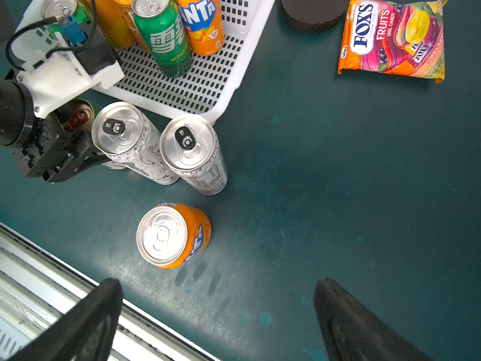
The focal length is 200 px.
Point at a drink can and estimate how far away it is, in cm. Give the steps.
Position in the image: (175, 228)
Edges: (155, 206), (189, 258)
Span in the image = √((189 − 155)² + (258 − 206)²) = 62 px
Physical span ≈ 6.2 cm
Depth = focal length × physical span ÷ span in the image = 200 × 6.2 ÷ 62 = 20.0 cm
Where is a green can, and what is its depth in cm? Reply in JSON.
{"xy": [157, 16], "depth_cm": 27.2}
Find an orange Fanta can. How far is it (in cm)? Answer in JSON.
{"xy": [200, 13], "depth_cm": 29.4}
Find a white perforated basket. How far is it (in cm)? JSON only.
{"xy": [199, 93], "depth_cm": 37.2}
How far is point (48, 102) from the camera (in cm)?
19.2
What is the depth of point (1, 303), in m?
0.320
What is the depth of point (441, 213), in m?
0.291
